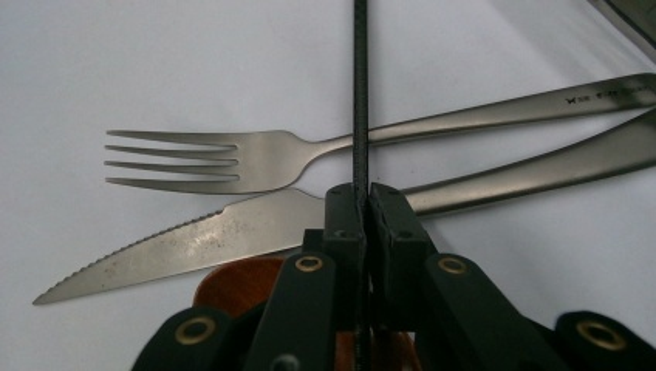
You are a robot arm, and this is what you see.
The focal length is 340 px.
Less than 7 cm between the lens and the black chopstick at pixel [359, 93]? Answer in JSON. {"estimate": false}
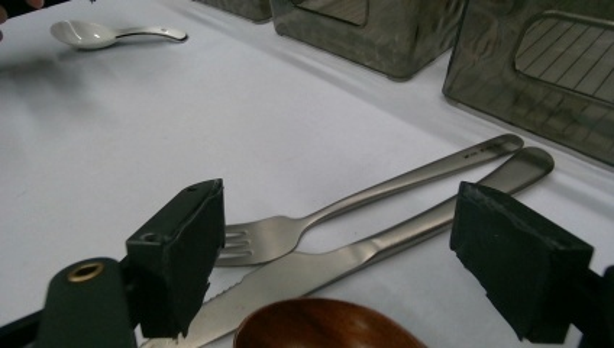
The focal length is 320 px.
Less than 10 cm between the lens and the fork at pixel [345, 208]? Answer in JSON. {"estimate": false}
